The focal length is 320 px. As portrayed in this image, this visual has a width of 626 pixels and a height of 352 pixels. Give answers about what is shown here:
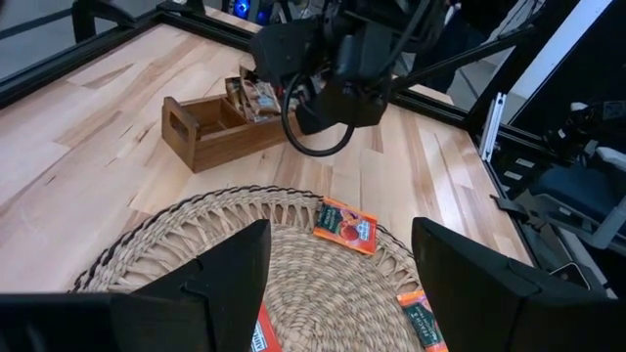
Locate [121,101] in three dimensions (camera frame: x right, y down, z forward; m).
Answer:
(-0.268, -0.108, 0.436)

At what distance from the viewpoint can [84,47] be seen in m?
0.475

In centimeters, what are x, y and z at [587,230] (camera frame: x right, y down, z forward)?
(119.7, 22.6, 137.9)

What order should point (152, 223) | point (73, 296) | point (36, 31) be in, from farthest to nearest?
point (36, 31)
point (152, 223)
point (73, 296)

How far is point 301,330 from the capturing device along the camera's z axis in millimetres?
279

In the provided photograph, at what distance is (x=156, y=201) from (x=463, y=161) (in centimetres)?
55.0

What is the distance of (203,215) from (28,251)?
0.143m

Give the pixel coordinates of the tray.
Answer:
(211, 132)

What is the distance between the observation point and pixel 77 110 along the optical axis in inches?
15.62

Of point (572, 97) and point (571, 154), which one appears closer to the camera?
point (571, 154)

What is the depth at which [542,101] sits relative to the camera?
2.442m

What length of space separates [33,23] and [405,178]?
8.410 feet

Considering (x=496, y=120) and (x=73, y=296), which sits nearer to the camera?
(x=73, y=296)

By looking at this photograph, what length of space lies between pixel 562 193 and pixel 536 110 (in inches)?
56.15

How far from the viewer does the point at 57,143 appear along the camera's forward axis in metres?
0.350

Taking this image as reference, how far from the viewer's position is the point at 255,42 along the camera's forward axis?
307 mm

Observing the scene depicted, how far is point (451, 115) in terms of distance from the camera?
0.744m

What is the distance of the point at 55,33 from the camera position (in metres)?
1.949
